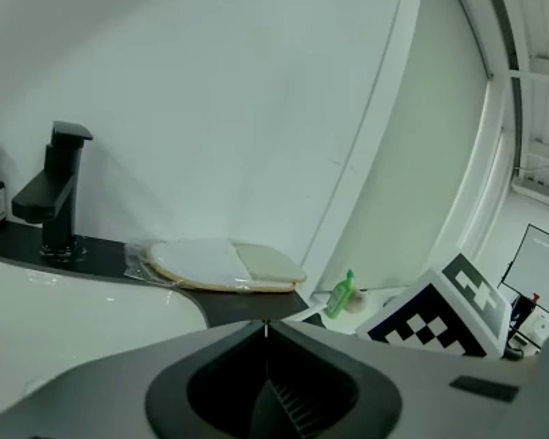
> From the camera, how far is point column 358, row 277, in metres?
Maybe 1.088 m.
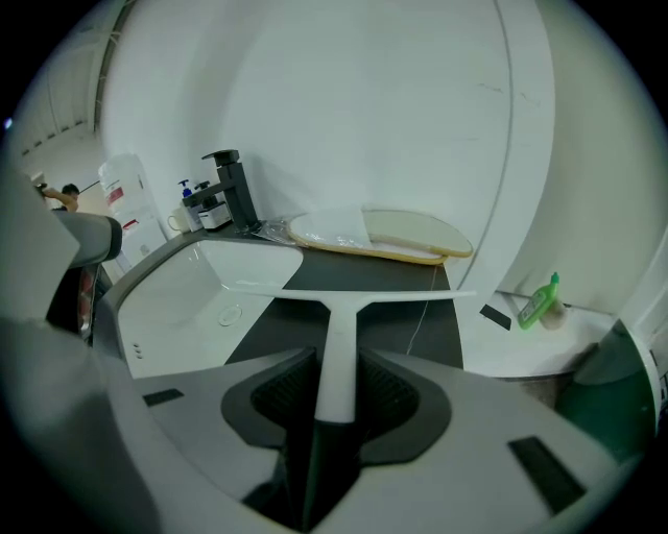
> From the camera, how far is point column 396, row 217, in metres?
Maybe 0.235 m.
